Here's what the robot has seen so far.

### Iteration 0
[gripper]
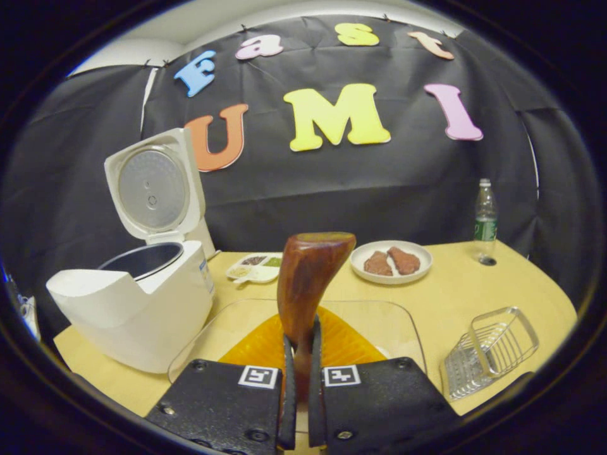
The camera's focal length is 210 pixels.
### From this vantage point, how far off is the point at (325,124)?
60.3 cm

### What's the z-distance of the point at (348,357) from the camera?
7.8 cm


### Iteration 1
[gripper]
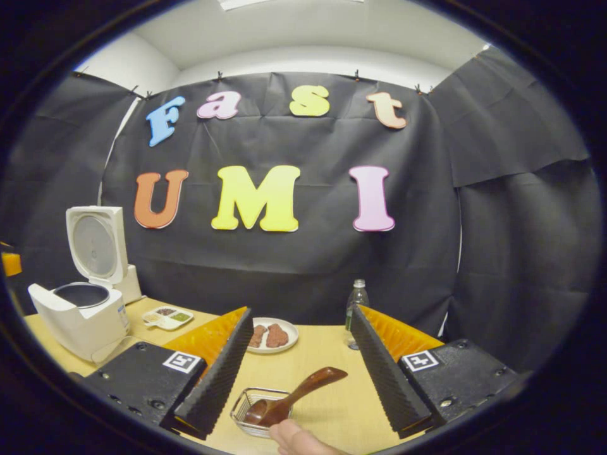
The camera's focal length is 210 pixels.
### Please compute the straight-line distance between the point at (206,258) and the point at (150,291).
35.8 cm

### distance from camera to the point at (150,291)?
66.1 cm

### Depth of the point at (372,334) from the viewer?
9.7 cm

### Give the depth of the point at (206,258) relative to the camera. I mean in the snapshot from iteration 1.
71.9 cm

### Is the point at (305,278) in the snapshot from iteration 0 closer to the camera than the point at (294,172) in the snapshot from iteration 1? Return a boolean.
true

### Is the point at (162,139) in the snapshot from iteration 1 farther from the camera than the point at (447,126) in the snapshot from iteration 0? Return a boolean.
true

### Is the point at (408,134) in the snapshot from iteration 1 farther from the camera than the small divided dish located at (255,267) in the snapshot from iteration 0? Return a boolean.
true

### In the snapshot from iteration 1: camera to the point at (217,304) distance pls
70.6 cm

